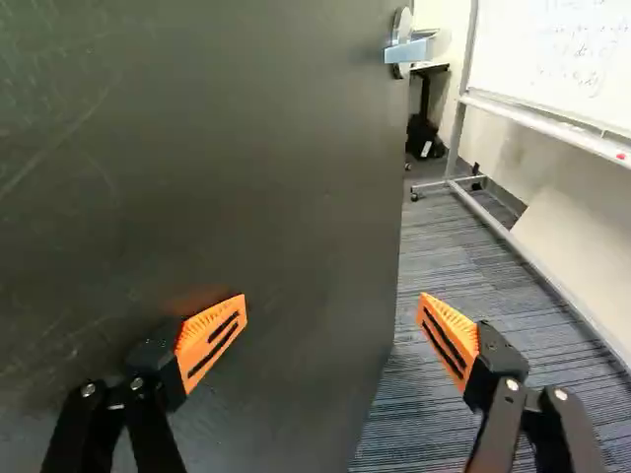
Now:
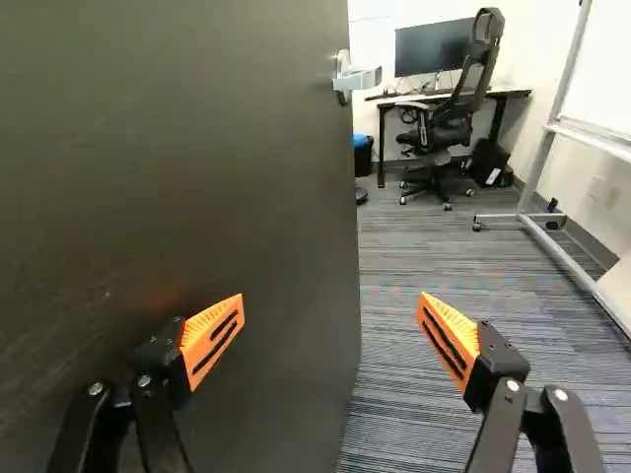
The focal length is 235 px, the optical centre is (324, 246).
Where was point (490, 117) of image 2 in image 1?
[419, 93]
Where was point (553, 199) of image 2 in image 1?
[476, 163]
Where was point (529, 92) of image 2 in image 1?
[448, 66]
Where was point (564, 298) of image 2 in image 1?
[485, 247]
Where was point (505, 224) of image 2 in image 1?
[437, 191]
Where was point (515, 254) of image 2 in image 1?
[446, 217]
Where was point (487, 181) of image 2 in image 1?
[422, 154]
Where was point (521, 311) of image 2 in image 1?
[452, 264]
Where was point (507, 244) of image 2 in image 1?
[440, 209]
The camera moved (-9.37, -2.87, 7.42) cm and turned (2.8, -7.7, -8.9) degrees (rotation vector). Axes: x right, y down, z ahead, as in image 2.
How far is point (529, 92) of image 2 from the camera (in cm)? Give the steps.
Match in image 1: (448, 66)
Lens distortion: too large to triangulate
Depth by eye ≈ 190.2 cm
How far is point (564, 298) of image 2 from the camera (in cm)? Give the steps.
Match in image 1: (485, 247)
Lens distortion: too large to triangulate
Depth by eye ≈ 113.5 cm
